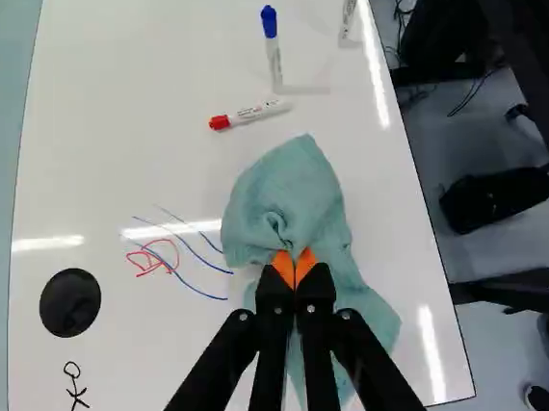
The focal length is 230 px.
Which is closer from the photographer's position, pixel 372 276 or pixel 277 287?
pixel 277 287

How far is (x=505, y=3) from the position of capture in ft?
1.70

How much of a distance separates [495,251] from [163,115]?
1.42 meters

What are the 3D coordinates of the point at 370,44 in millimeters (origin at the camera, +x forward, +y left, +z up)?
(381, -159, 266)

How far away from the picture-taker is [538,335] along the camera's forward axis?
880 mm

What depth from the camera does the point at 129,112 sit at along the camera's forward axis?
38.6 centimetres

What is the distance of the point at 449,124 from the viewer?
3.871ft

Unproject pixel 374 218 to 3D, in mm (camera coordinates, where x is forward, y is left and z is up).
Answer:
(313, -140, -17)

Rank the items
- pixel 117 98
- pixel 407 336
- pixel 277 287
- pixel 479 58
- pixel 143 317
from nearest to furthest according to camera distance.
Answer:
pixel 277 287
pixel 407 336
pixel 143 317
pixel 117 98
pixel 479 58

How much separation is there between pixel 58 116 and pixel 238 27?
0.33 m

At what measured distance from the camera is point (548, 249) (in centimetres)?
97.8

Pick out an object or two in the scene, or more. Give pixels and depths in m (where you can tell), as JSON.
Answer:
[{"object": "tabletop", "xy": [159, 93], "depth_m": 0.390}, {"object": "towel", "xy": [293, 189]}]

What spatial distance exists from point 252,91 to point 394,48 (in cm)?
139.8

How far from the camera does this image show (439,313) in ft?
0.90

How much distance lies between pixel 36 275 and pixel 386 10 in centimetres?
194.7

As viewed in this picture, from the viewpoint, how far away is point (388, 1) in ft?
4.59

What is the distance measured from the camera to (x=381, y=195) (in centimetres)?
31.9

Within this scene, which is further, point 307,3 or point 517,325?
point 517,325
